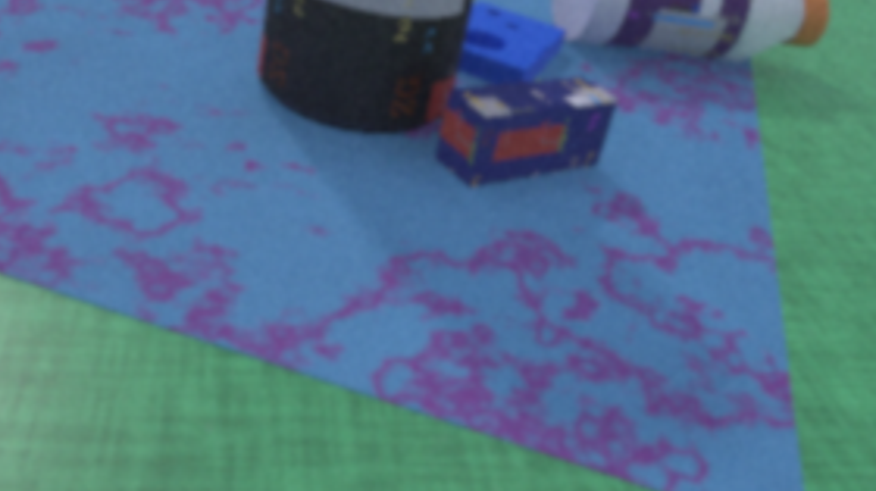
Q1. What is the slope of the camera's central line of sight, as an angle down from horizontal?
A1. ~32 deg

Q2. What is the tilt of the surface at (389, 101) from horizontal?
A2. ~90 deg

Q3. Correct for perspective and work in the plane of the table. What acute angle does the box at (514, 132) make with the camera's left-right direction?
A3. ~35 deg

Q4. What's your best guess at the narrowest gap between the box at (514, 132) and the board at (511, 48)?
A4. ~3.8 cm

